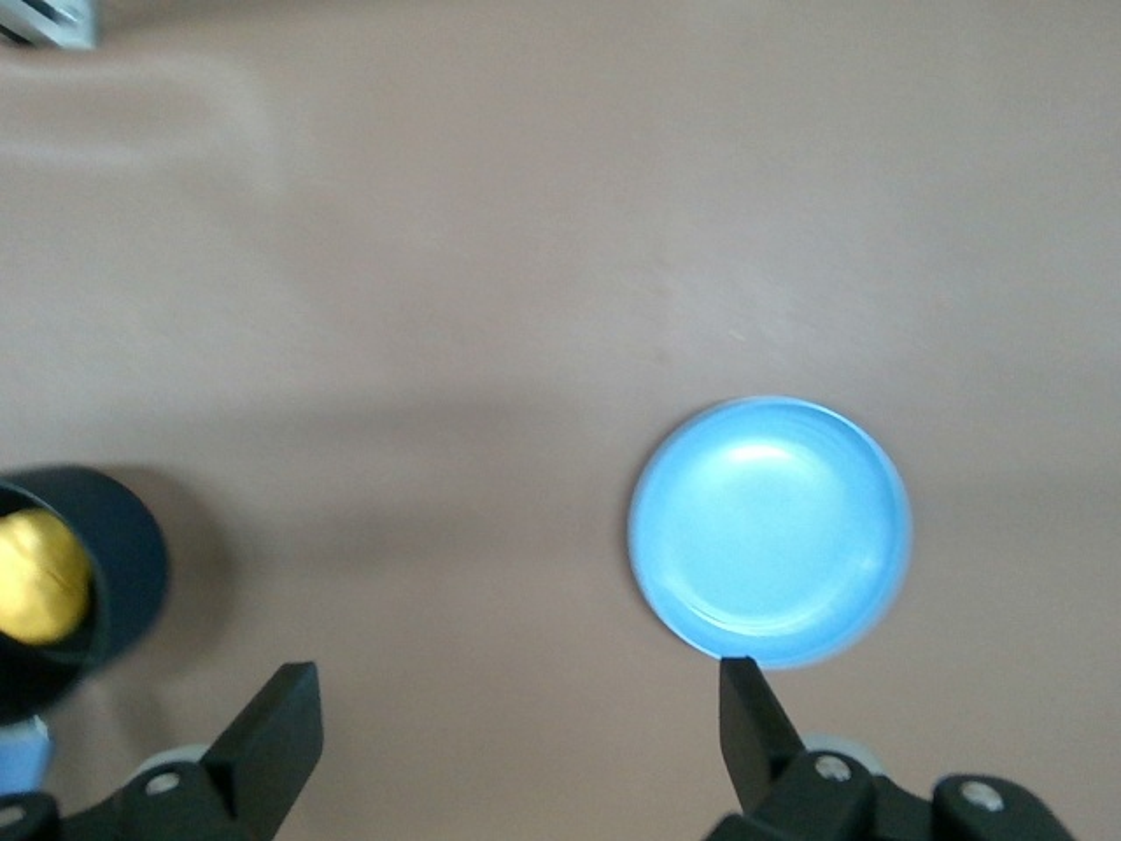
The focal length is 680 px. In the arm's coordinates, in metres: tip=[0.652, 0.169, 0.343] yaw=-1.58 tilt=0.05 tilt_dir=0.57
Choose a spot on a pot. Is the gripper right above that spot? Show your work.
Pot: at (123, 558)
Going straight down, the gripper lands at: (558, 469)
Error right in the picture ≈ -0.302 m
Error up in the picture ≈ -0.051 m
Picture right, in the arm's axes = (cos(yaw), sin(yaw)) = (cos(-1.58), sin(-1.58)) = (-0.009, -1.000)
Picture up, in the arm's axes = (-sin(yaw), cos(yaw)) = (1.000, -0.009)
Move = error right × picture right + error up × picture up = -0.302 × (-0.009, -1.000) + (-0.051) × (1.000, -0.009) = (-0.048, 0.302) m
Target = tip + move = (0.652, 0.169) + (-0.048, 0.302) = (0.604, 0.471) m
Length of the move = √((-0.048)² + 0.302²) = 0.306 m
Lined up (within 0.02 m)? 0.306 ≥ 0.02, so no
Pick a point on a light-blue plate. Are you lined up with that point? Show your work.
Light-blue plate: at (771, 530)
Going straight down, the gripper lands at: (558, 469)
Error right in the picture ≈ 0.156 m
Error up in the picture ≈ -0.047 m
Picture right, in the arm's axes = (cos(yaw), sin(yaw)) = (cos(-1.58), sin(-1.58)) = (-0.009, -1.000)
Picture up, in the arm's axes = (-sin(yaw), cos(yaw)) = (1.000, -0.009)
Move = error right × picture right + error up × picture up = 0.156 × (-0.009, -1.000) + (-0.047) × (1.000, -0.009) = (-0.048, -0.156) m
Target = tip + move = (0.652, 0.169) + (-0.048, -0.156) = (0.604, 0.013) m
Length of the move = √((-0.048)² + (-0.156)²) = 0.163 m
Lined up (within 0.02 m)? 0.163 ≥ 0.02, so no
